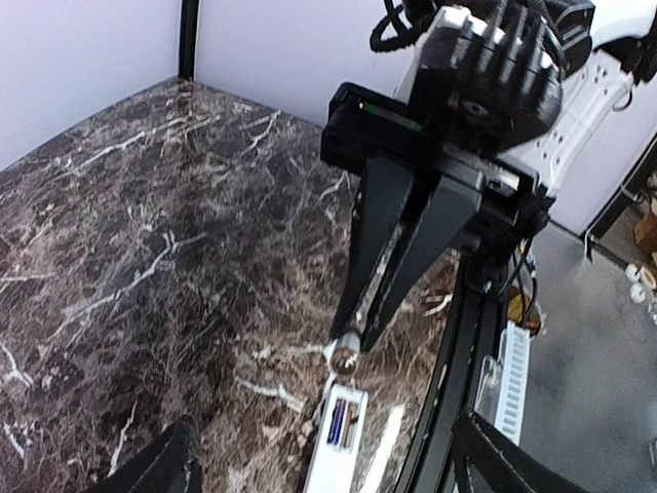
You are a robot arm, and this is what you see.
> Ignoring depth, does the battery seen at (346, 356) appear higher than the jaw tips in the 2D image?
Yes.
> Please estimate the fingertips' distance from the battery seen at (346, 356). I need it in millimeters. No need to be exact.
45 millimeters.
